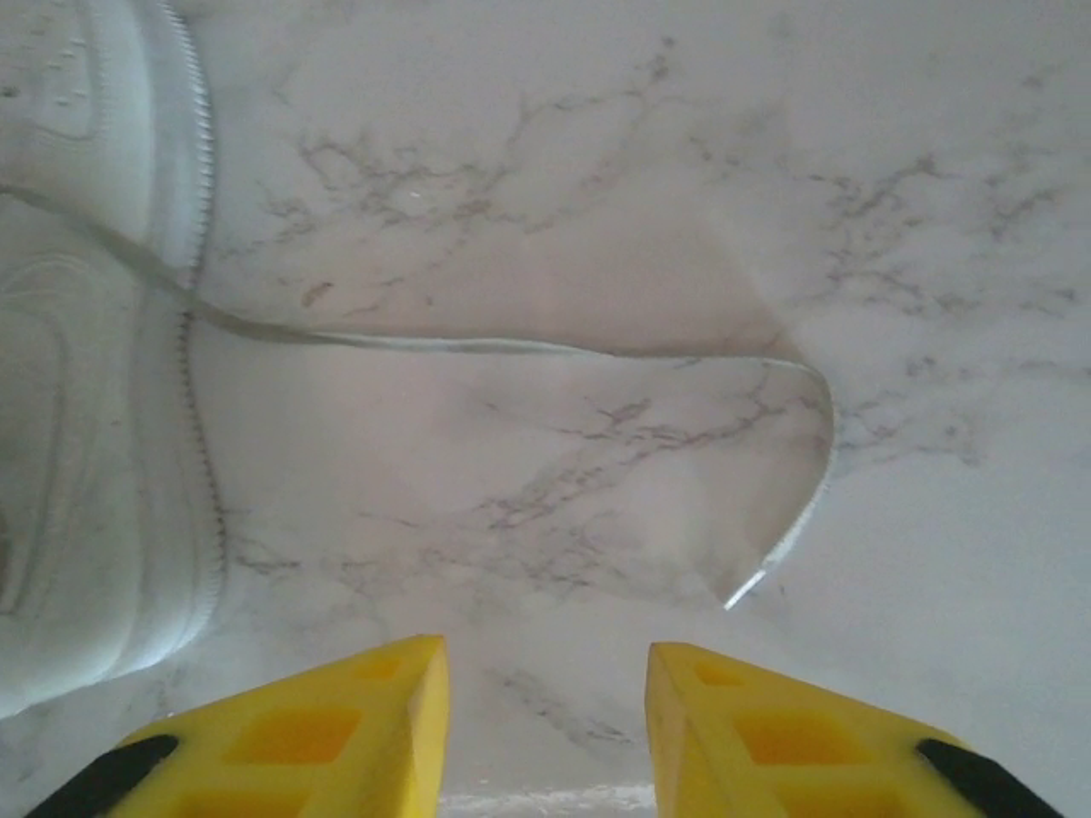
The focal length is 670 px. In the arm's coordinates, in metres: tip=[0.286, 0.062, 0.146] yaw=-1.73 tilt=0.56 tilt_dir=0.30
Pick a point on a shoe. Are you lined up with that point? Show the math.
Shoe: pixel (111, 541)
Spot straight below the gripper: (662, 549)
Gap right in the image ≈ -0.178 m
Gap up in the image ≈ 0.002 m
Image right, in the arm's axes = (cos(yaw), sin(yaw)) = (cos(-1.73), sin(-1.73)) = (-0.159, -0.987)
Image up, in the arm's axes = (-sin(yaw), cos(yaw)) = (0.987, -0.159)
Move = gap right × image right + gap up × image up = -0.178 × (-0.159, -0.987) + 0.002 × (0.987, -0.159) = (0.030, 0.175) m
Target = tip + move = (0.286, 0.062) + (0.030, 0.175) = (0.316, 0.237) m
Distance to move = √(0.030² + 0.175²) = 0.178 m
Lined up (within 0.02 m)? 0.178 ≥ 0.02, so no
